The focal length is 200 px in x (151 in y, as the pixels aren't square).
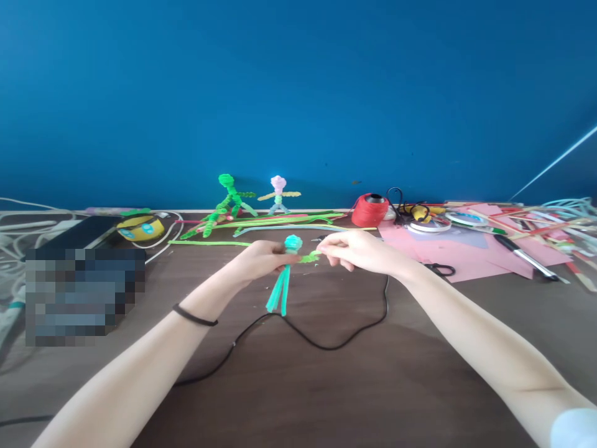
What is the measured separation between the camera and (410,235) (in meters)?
0.437

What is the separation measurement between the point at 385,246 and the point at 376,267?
0.110ft

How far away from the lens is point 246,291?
1.066 ft

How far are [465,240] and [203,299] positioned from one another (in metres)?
0.523

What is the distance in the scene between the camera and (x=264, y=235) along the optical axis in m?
0.434

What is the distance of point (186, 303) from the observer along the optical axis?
8.19 inches

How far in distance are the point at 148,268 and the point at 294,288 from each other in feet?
0.851

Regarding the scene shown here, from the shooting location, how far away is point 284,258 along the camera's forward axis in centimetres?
26.4

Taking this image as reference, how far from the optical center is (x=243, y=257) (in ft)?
0.823

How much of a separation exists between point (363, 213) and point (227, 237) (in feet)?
0.978

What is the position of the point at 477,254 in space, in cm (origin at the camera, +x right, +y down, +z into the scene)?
(37.2, 8.3, 39.1)

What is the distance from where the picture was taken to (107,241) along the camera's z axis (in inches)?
15.62

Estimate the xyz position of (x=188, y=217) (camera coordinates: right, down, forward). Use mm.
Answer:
(-256, -21, 480)

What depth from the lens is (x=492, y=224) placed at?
17.97 inches

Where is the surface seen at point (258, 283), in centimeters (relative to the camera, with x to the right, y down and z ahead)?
(-6.7, 13.4, 33.9)

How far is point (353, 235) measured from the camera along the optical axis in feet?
0.801
